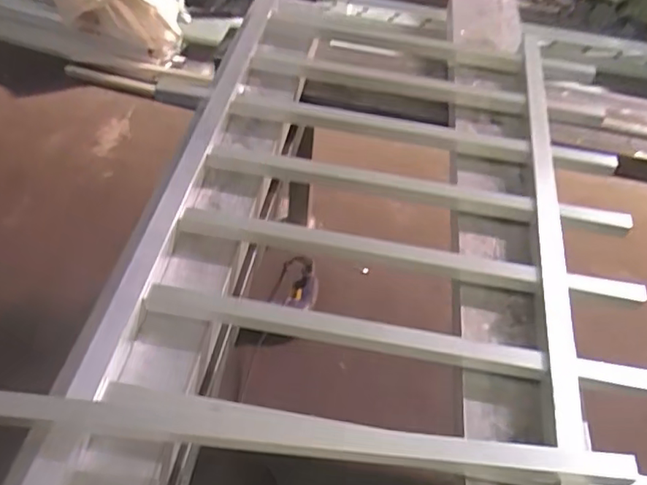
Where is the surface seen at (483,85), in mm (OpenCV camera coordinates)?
(301, -295, 1104)

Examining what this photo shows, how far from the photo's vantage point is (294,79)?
112.2cm

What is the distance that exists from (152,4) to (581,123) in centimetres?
159.3

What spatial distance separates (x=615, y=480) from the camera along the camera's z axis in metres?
0.578

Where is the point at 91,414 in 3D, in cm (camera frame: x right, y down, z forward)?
(-23.3, 17.4, 59.5)

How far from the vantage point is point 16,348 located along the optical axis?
132.0cm

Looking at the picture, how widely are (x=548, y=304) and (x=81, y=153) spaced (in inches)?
63.28

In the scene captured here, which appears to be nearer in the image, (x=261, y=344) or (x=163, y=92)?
(x=261, y=344)

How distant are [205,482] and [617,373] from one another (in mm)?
829

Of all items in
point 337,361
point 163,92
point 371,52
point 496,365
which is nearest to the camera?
point 496,365

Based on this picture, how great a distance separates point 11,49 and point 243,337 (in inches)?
59.36

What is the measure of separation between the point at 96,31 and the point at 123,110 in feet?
1.070

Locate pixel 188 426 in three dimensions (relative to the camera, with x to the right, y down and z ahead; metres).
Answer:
(-0.138, 0.188, 0.596)

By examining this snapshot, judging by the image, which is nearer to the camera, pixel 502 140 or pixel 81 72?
pixel 502 140

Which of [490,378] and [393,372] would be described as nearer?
[490,378]

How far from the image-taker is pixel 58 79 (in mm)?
2141

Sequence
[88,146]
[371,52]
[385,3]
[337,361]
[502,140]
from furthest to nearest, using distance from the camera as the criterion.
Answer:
[385,3] > [88,146] > [337,361] > [371,52] > [502,140]

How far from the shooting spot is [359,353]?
135.3 cm

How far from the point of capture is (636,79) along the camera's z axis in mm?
2320

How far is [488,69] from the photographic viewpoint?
1173mm

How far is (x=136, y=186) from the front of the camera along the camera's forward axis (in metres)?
1.689

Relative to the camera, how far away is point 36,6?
2212mm

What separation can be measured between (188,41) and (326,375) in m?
1.521
